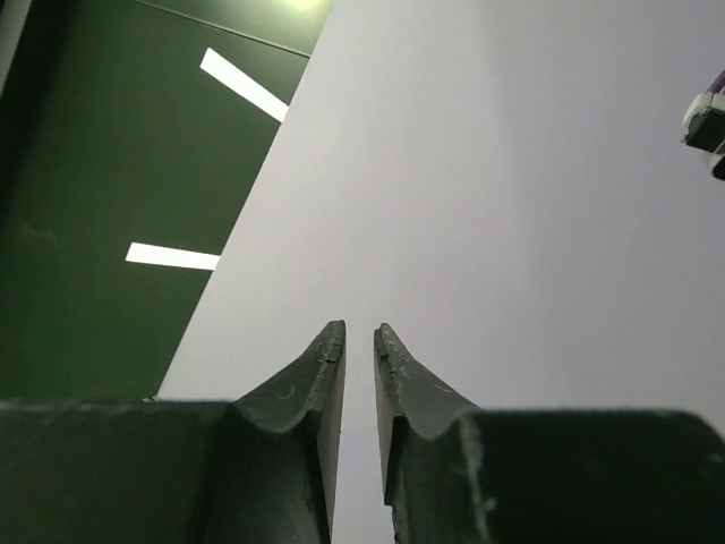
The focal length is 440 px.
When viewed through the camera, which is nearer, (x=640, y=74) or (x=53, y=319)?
(x=640, y=74)

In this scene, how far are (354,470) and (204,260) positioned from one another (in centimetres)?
113.7

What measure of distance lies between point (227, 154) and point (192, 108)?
24.4 centimetres

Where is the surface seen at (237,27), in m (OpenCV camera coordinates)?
(-0.478, -0.936, 1.650)

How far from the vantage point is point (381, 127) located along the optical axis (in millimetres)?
688

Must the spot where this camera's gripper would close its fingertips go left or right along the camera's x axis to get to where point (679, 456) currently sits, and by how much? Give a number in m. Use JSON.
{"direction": "right", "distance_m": 0.025}

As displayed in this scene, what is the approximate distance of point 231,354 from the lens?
0.783 metres

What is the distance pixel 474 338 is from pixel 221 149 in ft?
4.344

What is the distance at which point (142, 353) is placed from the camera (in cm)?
165.6

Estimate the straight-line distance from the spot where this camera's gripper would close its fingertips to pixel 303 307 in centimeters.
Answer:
58.7

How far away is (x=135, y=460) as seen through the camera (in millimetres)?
32

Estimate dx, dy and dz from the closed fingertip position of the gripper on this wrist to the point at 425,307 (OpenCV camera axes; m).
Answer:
(0.090, 0.026, 0.489)

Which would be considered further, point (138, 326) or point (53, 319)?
point (53, 319)

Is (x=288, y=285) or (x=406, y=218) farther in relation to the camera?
(x=288, y=285)

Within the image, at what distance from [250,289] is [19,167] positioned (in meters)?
1.751

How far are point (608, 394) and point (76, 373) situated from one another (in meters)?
1.891

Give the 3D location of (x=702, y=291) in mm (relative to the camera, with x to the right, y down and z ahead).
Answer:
(392, 18, 505)

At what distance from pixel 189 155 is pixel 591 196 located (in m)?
1.476

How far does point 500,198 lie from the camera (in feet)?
1.976

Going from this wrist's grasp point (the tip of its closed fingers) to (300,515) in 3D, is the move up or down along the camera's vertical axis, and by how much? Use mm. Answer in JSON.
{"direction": "down", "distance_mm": 17}

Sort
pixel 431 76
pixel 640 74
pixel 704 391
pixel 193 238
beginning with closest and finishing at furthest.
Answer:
1. pixel 704 391
2. pixel 640 74
3. pixel 431 76
4. pixel 193 238

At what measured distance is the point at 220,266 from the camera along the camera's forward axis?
0.808m

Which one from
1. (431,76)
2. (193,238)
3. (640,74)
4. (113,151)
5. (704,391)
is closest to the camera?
(704,391)

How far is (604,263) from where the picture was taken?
0.547 m

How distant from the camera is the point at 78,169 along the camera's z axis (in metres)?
1.776

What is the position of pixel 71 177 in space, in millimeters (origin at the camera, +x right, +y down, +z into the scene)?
(-1193, -403, 1784)

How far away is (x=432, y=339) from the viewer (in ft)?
2.070
